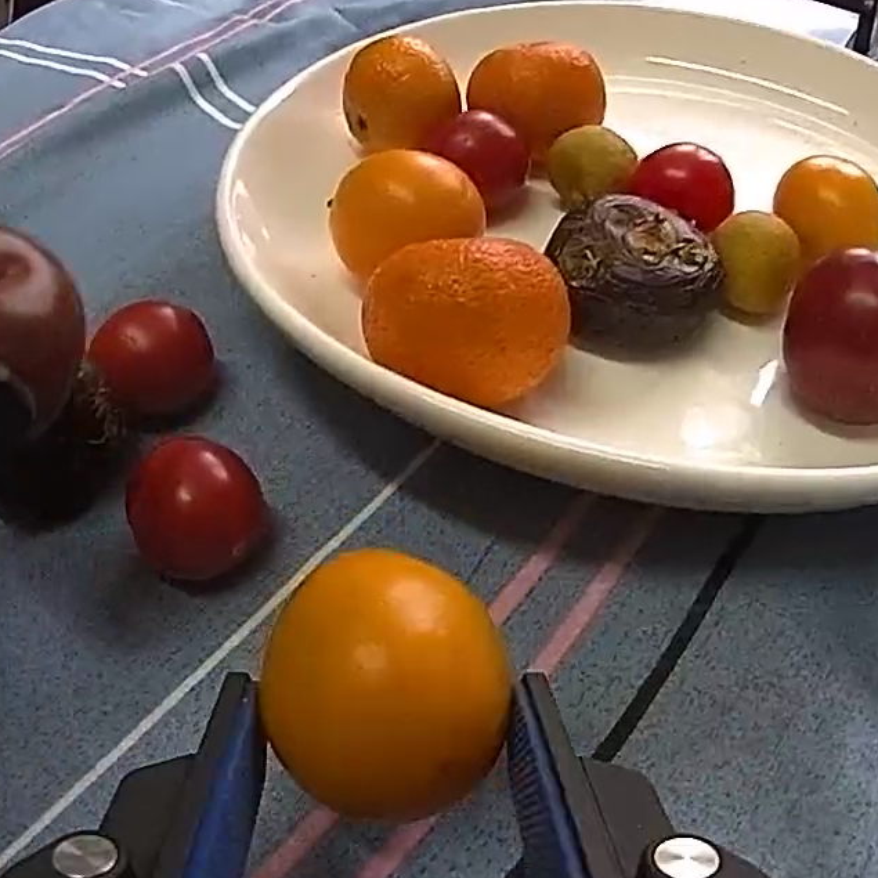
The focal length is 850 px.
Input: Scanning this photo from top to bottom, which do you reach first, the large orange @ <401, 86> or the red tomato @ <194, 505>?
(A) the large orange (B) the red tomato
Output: (A)
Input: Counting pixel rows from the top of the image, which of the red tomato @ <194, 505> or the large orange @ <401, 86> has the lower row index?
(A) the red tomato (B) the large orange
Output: (B)
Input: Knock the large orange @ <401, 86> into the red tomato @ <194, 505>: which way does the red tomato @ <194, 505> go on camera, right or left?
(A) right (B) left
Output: (B)
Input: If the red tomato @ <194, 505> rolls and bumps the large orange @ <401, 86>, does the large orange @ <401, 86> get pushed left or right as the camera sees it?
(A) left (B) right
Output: (B)
